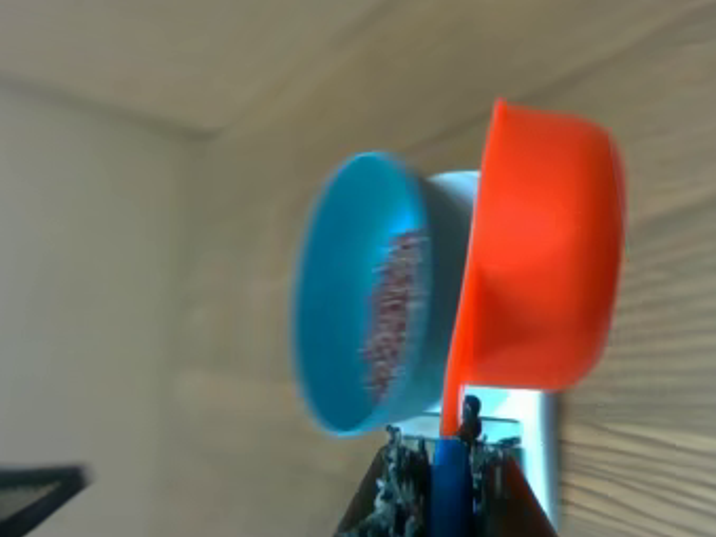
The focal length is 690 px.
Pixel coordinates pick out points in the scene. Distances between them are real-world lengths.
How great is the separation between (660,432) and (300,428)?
0.432 m

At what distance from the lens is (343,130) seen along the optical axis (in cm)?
71.0

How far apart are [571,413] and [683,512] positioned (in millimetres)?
85

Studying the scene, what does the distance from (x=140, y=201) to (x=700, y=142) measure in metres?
0.959

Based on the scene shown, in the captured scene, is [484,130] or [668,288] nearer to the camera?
[668,288]

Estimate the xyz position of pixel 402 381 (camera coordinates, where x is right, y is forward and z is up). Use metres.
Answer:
(0.023, 0.350, -0.057)

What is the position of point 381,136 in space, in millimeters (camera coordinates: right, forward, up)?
(23, 635, 123)

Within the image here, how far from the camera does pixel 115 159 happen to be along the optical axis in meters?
1.114

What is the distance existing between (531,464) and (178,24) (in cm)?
63.5

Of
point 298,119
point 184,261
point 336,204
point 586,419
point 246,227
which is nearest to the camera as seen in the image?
point 586,419

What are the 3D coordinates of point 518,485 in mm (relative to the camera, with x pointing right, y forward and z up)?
(19, 79, -25)

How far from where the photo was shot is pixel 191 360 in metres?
1.074

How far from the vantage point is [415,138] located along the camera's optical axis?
57.8cm

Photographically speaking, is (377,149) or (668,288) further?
(377,149)

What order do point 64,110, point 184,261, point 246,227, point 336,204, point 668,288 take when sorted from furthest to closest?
point 184,261 → point 64,110 → point 246,227 → point 336,204 → point 668,288

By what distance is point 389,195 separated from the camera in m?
0.462

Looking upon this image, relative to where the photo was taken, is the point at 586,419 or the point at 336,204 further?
the point at 336,204

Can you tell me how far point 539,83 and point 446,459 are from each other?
40.1 cm

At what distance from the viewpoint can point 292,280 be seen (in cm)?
77.2

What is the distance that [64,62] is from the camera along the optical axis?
94.4 cm

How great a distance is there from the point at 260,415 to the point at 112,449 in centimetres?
42.4

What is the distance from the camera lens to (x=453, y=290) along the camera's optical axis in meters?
0.354

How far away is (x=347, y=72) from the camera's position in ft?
2.360
